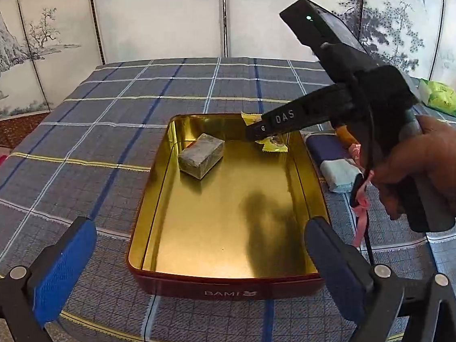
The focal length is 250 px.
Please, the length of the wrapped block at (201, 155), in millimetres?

65

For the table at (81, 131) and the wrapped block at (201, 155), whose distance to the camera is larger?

table

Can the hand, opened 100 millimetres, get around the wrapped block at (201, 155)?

yes

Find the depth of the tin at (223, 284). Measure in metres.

0.169

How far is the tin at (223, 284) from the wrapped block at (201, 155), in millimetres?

173

